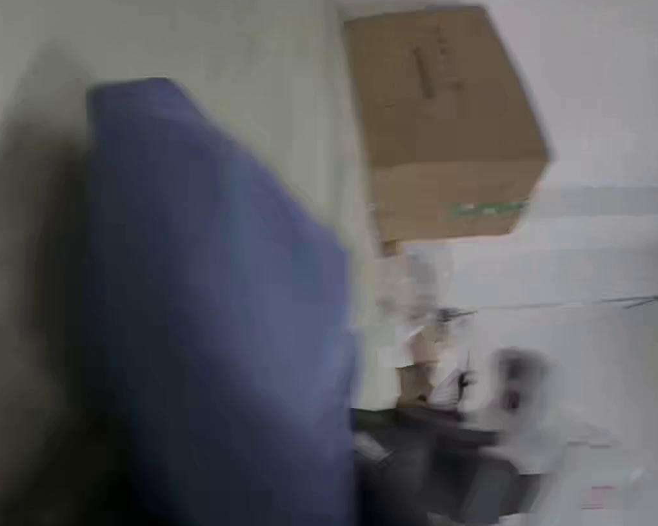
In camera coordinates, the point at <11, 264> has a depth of 4.9 cm.
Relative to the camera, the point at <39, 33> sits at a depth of 5.3 cm.
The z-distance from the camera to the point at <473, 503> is 14.9 cm.
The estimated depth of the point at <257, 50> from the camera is 19.3 cm.
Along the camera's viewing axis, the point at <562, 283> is 224.8 cm out.
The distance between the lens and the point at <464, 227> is 121.6 cm.
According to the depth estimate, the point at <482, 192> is 98.8 cm from the camera.
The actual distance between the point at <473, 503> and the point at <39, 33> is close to 23.8 cm.
